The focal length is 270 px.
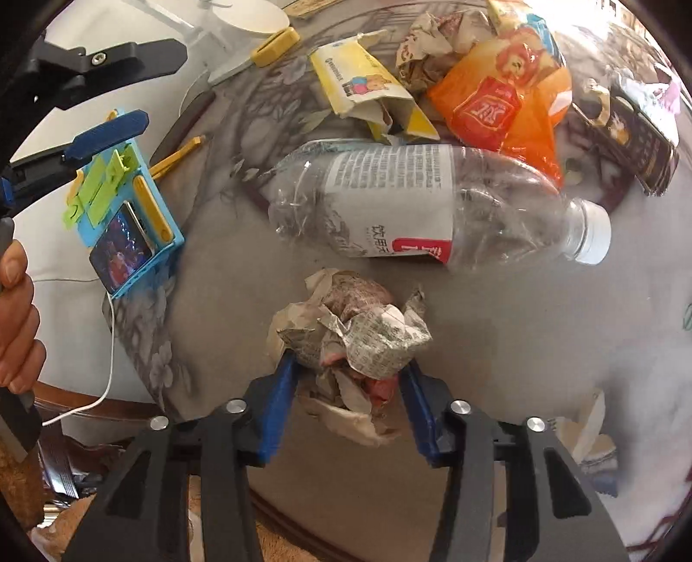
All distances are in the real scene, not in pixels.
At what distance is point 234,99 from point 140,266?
265 millimetres

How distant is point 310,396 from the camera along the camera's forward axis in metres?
0.11

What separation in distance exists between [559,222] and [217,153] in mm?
329

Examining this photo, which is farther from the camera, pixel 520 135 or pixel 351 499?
pixel 351 499

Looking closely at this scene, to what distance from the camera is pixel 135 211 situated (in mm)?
207

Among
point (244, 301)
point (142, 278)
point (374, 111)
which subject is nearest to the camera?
point (374, 111)

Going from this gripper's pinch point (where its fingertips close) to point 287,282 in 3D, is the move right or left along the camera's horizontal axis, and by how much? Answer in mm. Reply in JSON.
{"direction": "left", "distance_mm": 41}

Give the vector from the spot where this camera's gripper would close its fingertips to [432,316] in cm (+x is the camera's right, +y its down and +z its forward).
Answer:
(4.5, -2.3, 0.8)

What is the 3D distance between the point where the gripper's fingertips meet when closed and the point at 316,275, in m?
0.05

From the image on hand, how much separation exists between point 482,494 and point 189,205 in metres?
0.33

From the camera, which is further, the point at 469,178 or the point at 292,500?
the point at 292,500

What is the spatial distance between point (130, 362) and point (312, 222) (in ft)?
1.11

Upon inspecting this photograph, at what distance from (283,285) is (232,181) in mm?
135

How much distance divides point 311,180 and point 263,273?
9.6 cm

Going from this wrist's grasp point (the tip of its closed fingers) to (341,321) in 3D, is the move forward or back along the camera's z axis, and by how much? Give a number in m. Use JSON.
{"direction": "back", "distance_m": 0.030}

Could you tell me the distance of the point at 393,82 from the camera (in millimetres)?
117

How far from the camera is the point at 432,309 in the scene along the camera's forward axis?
137 mm

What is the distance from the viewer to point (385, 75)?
0.12 m

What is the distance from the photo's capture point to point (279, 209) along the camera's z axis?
0.12 m

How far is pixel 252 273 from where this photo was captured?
19.1 centimetres

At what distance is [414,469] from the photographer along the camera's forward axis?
0.398ft

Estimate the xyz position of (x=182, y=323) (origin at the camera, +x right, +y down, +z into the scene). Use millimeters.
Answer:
(-157, 30, 218)

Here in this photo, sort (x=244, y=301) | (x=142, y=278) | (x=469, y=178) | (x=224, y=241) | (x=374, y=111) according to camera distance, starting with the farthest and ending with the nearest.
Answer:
(x=142, y=278) → (x=224, y=241) → (x=244, y=301) → (x=374, y=111) → (x=469, y=178)

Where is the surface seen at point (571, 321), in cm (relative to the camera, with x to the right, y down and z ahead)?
(12.1, 1.6, 10.4)

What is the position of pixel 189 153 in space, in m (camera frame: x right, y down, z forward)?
(-0.226, -0.199, 0.296)

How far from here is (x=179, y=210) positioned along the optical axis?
0.871 feet
